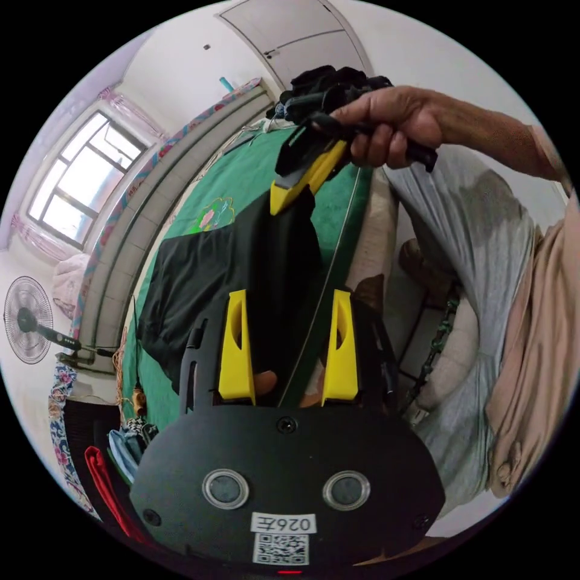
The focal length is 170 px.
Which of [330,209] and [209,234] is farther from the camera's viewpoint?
[209,234]

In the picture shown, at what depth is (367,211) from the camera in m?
0.231

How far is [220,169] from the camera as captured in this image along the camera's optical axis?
0.542m

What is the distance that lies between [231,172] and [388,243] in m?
0.562

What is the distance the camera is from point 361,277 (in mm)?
215

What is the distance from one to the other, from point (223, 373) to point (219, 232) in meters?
0.336

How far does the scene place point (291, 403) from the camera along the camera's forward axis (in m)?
0.184

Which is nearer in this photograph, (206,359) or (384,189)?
(206,359)

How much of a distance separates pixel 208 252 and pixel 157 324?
0.780ft

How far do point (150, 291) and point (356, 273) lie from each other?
58.2 cm

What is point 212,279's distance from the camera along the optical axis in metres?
0.288

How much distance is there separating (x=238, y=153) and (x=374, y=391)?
0.818m

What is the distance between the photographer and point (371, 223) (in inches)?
9.04

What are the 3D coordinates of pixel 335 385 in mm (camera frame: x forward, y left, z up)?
(64, -17, -38)

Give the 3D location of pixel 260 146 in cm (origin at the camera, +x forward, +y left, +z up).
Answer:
(46.6, 12.0, 53.3)

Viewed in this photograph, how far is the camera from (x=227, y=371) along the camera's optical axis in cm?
6.8

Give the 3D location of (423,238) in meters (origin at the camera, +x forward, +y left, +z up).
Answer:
(0.271, -0.259, 0.112)

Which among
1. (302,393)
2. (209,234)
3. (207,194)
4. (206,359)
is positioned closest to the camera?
(206,359)

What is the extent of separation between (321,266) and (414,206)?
20.0 centimetres

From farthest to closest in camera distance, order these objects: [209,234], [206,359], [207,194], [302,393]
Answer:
[207,194] → [209,234] → [302,393] → [206,359]

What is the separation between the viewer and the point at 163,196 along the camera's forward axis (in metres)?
0.922

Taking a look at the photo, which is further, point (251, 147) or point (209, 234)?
point (251, 147)

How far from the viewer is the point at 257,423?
46mm
